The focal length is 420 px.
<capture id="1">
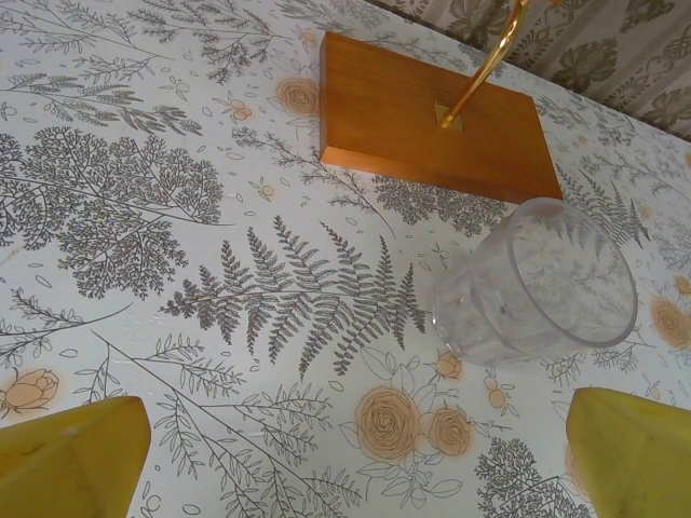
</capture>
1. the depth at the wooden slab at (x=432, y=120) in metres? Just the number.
0.336
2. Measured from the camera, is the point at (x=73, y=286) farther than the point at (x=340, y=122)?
No
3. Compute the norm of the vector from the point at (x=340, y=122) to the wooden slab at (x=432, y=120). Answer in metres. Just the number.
0.083
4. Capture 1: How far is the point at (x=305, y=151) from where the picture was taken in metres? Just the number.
0.297
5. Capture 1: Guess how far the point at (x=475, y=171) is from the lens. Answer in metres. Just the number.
0.330
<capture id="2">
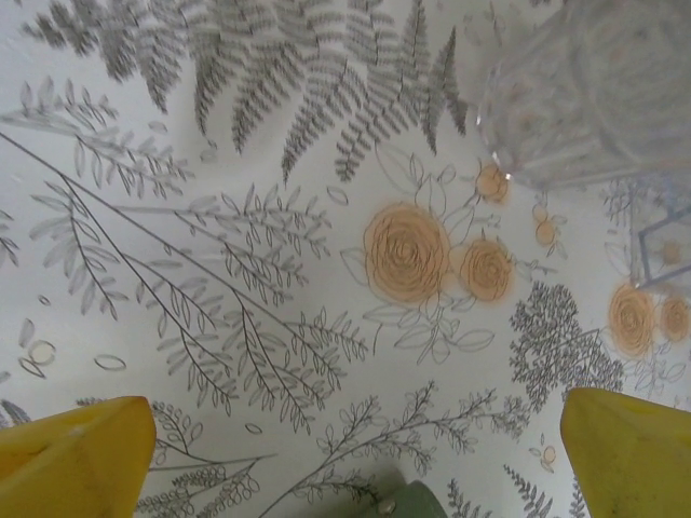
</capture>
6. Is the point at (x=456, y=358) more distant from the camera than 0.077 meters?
Yes
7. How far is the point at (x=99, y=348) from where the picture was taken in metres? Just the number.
0.118
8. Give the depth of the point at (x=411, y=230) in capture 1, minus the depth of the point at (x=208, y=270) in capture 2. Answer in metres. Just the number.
0.170
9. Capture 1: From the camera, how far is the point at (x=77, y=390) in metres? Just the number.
0.191
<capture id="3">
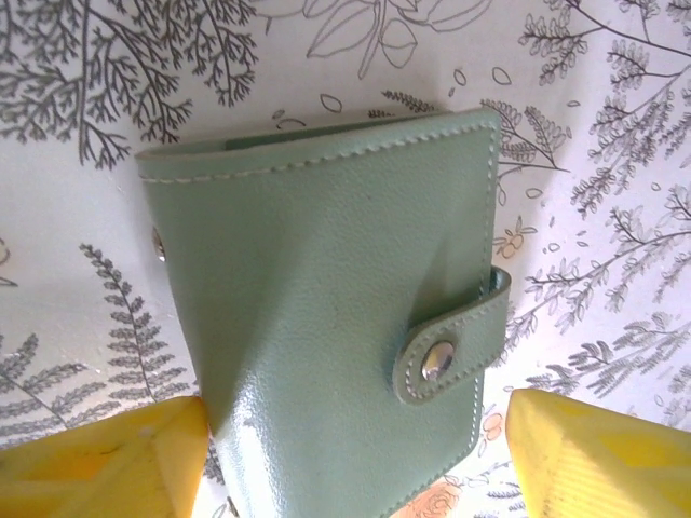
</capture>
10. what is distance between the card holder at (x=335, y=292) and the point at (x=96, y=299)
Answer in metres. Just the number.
0.049
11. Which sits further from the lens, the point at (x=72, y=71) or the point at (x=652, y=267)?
point at (x=652, y=267)
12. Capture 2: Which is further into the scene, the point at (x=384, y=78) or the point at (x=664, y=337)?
point at (x=664, y=337)
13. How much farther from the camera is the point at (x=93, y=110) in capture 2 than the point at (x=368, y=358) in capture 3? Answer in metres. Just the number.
0.030
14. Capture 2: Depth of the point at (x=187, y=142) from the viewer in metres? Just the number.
0.133
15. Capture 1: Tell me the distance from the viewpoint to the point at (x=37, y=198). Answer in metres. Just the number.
0.220
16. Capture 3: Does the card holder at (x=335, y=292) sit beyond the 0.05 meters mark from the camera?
Yes
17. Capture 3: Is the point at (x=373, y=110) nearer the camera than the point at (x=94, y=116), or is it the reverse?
point at (x=94, y=116)
